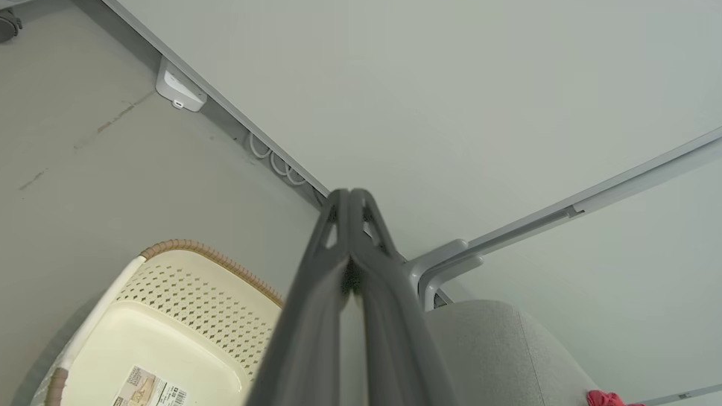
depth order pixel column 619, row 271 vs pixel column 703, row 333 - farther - Pixel column 703, row 333
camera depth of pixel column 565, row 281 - 100cm
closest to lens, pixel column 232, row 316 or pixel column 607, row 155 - Pixel column 232, row 316
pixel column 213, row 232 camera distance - 65cm
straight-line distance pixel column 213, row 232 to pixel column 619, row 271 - 99cm
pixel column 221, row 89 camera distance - 70cm
